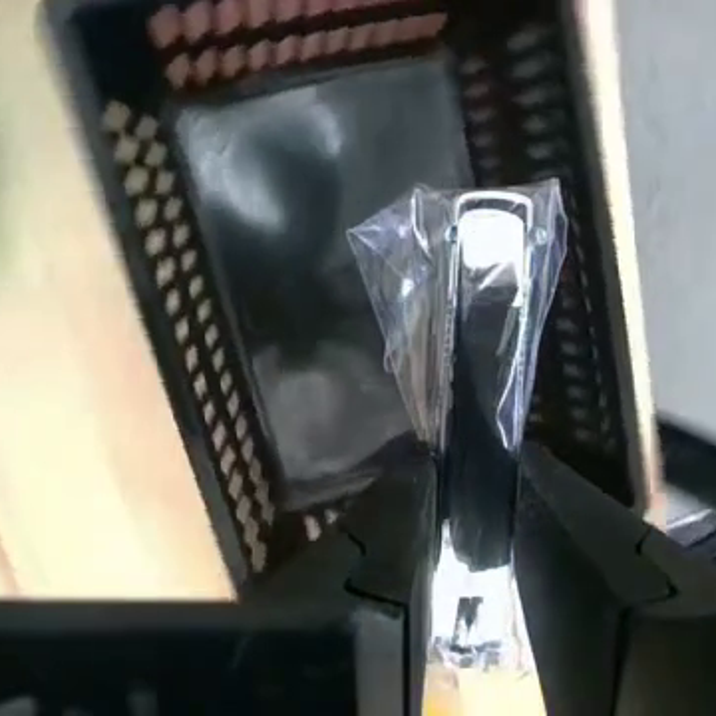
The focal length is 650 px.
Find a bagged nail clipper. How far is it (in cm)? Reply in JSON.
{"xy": [462, 249], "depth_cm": 9.3}
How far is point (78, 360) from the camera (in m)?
0.183
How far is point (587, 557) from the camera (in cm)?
6.9
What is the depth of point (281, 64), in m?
0.179
